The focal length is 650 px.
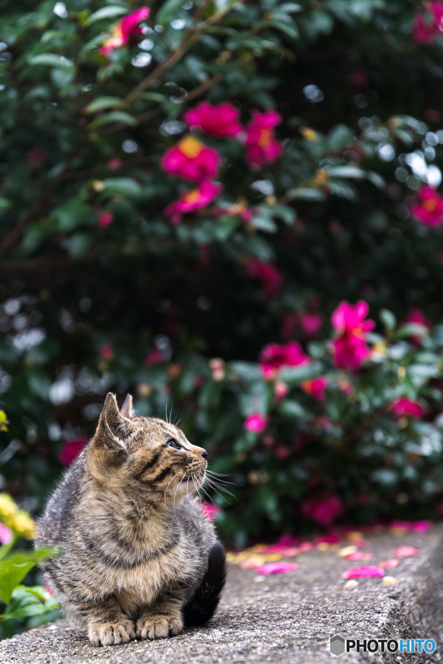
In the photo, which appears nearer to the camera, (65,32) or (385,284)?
(65,32)

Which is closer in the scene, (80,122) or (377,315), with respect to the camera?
(80,122)

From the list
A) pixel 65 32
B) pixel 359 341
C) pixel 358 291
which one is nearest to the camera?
pixel 65 32

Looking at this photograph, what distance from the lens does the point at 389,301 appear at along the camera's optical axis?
3695 millimetres

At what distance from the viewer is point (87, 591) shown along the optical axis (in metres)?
1.48

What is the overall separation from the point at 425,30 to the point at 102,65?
174 centimetres

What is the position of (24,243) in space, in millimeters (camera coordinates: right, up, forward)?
(-781, 351, 2582)

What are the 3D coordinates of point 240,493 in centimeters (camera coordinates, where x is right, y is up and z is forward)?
(9, -75, 304)

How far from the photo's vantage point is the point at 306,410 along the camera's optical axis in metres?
2.83

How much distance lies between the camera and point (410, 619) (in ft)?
5.22

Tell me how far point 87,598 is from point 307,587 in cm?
76

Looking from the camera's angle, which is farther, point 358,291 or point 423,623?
point 358,291

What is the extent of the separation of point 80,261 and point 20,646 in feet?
5.89

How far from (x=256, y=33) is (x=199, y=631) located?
2.36 m

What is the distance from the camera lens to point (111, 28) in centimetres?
221

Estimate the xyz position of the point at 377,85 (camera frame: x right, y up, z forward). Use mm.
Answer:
(955, 1504, 3982)

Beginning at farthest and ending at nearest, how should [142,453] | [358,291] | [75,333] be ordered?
[358,291] > [75,333] > [142,453]

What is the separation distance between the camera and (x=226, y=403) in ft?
9.55

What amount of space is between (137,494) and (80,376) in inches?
91.7

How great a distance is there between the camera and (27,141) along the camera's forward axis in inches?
113

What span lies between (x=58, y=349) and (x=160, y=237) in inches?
25.9

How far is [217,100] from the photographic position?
299 centimetres

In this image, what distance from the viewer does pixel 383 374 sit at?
8.67 feet
